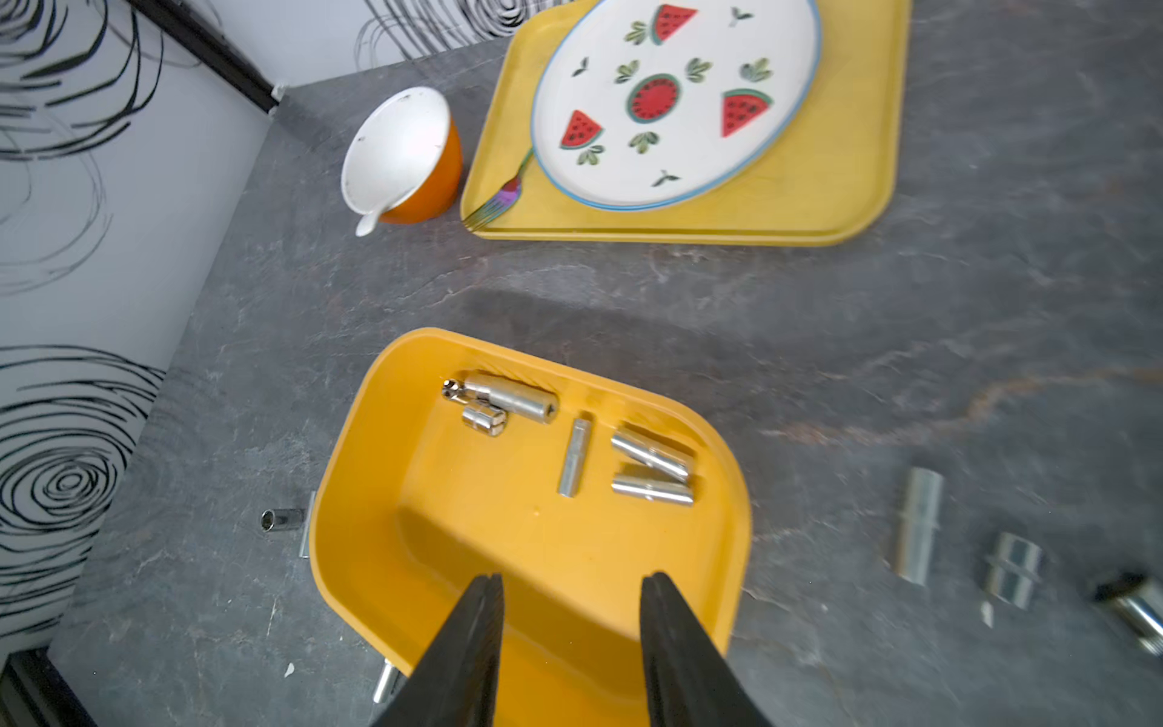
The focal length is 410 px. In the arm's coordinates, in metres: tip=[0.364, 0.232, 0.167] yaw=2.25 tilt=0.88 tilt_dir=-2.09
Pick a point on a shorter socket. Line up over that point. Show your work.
Shorter socket: at (632, 486)
Going straight down, the gripper lands at: (681, 549)
Offset right in the picture ≈ -0.025 m
Offset up in the picture ≈ 0.032 m
Picture right, in the arm's axes = (cos(yaw), sin(yaw)) = (cos(2.25), sin(2.25)) = (-0.628, 0.778)
Picture up, in the arm's axes = (-sin(yaw), cos(yaw)) = (-0.778, -0.628)
Move = offset right × picture right + offset up × picture up = -0.025 × (-0.628, 0.778) + 0.032 × (-0.778, -0.628) = (-0.009, -0.040) m
Target = tip + move = (0.364, 0.232) + (-0.009, -0.040) = (0.355, 0.192) m
Length of the move = √((-0.009)² + (-0.040)²) = 0.041 m
Lined up already (within 0.02 m)? 0.041 ≥ 0.02, so no
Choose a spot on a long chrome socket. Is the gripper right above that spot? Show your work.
Long chrome socket: at (636, 445)
Going straight down, the gripper lands at: (681, 549)
Offset right in the picture ≈ -0.021 m
Offset up in the picture ≈ 0.053 m
Picture right, in the arm's axes = (cos(yaw), sin(yaw)) = (cos(2.25), sin(2.25)) = (-0.628, 0.778)
Picture up, in the arm's axes = (-sin(yaw), cos(yaw)) = (-0.778, -0.628)
Move = offset right × picture right + offset up × picture up = -0.021 × (-0.628, 0.778) + 0.053 × (-0.778, -0.628) = (-0.028, -0.050) m
Target = tip + move = (0.364, 0.232) + (-0.028, -0.050) = (0.336, 0.182) m
Length of the move = √((-0.028)² + (-0.050)²) = 0.057 m
Lined up (within 0.02 m)? 0.057 ≥ 0.02, so no
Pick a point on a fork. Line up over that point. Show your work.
Fork: at (503, 200)
Going straight down, the gripper lands at: (681, 549)
Offset right in the picture ≈ -0.127 m
Offset up in the picture ≈ 0.253 m
Picture right, in the arm's axes = (cos(yaw), sin(yaw)) = (cos(2.25), sin(2.25)) = (-0.628, 0.778)
Picture up, in the arm's axes = (-sin(yaw), cos(yaw)) = (-0.778, -0.628)
Move = offset right × picture right + offset up × picture up = -0.127 × (-0.628, 0.778) + 0.253 × (-0.778, -0.628) = (-0.117, -0.258) m
Target = tip + move = (0.364, 0.232) + (-0.117, -0.258) = (0.247, -0.026) m
Length of the move = √((-0.117)² + (-0.258)²) = 0.283 m
Lined up already (within 0.02 m)? 0.283 ≥ 0.02, so no
